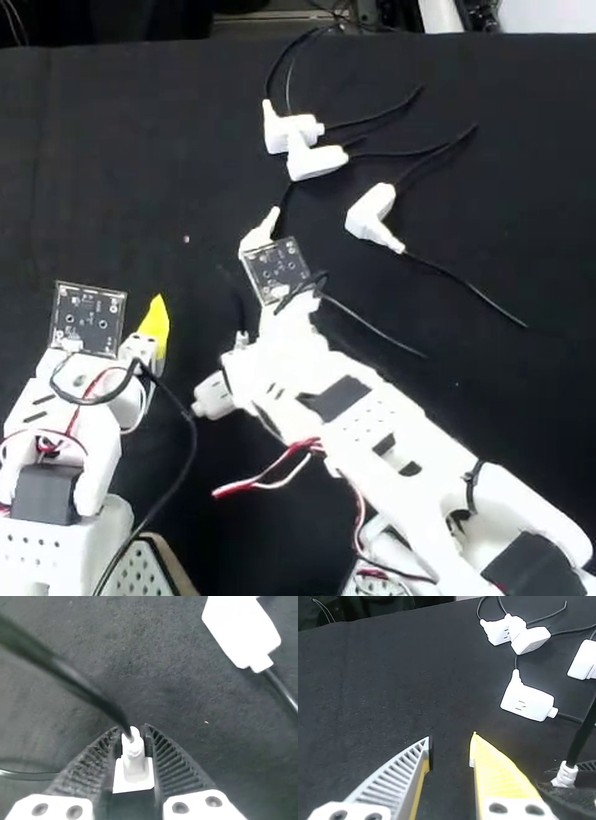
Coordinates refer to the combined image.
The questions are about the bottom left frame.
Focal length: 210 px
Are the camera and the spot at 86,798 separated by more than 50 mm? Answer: yes
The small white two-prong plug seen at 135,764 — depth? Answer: approx. 123 mm
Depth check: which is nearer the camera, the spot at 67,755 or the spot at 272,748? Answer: the spot at 272,748
